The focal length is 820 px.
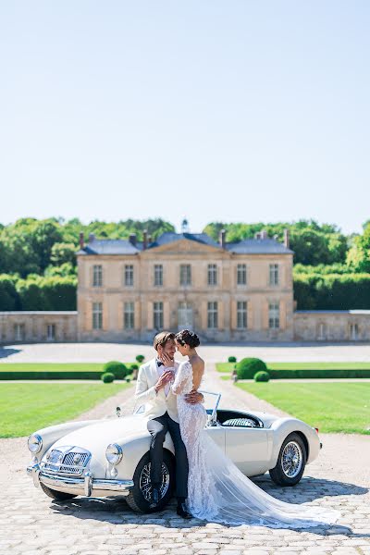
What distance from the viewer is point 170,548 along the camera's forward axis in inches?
251

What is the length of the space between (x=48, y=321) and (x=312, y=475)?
46.8m

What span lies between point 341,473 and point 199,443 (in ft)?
9.78

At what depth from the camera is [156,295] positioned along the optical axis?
56.5 metres

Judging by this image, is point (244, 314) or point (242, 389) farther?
point (244, 314)

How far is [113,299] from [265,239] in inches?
453

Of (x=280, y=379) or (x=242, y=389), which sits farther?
(x=280, y=379)

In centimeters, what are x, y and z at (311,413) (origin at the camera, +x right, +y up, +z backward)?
(258, -276, -1666)

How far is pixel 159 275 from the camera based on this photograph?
56.4 meters

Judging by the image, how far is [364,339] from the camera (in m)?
54.5

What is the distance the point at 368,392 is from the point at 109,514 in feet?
47.9

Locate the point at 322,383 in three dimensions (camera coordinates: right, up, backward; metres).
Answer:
(4.15, -3.20, -24.66)

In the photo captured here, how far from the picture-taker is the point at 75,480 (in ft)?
24.8

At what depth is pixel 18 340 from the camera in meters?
55.1

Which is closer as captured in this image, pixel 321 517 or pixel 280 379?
pixel 321 517

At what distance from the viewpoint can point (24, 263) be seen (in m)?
78.1

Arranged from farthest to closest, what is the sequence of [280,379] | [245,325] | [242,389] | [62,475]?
[245,325]
[280,379]
[242,389]
[62,475]

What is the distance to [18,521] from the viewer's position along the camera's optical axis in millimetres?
7387

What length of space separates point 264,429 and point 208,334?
46.9 m

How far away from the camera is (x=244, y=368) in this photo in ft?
91.0

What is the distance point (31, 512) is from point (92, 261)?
161ft

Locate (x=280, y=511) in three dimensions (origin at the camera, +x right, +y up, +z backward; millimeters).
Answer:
(876, -2136, -7469)

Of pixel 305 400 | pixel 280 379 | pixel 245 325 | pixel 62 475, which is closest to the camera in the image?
pixel 62 475
